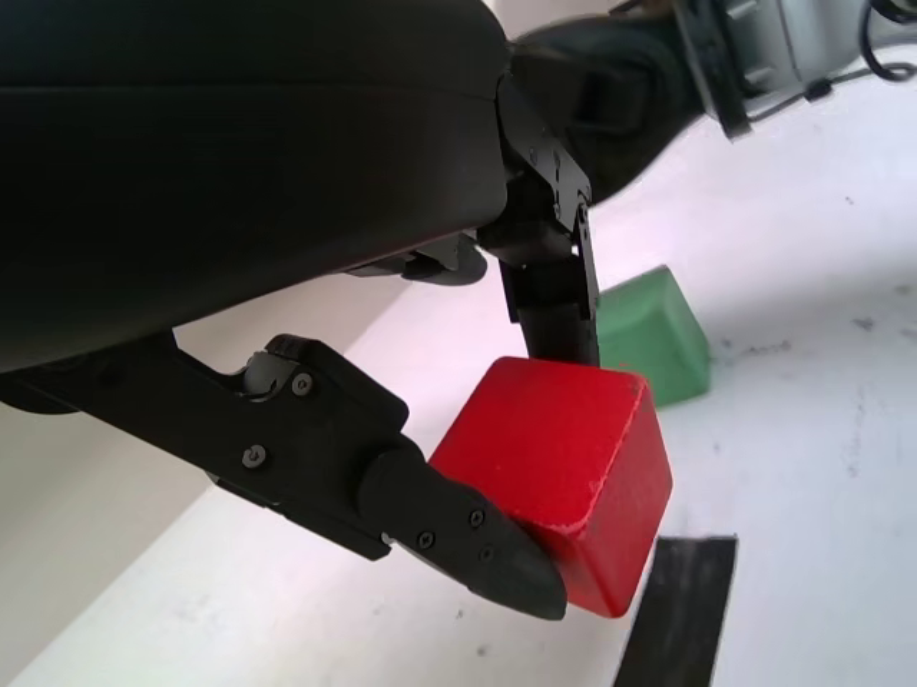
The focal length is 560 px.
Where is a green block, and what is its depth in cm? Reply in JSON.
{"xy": [651, 335], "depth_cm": 24.7}
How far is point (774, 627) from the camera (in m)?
0.158
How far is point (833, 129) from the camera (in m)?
0.407
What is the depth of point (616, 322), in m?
0.253
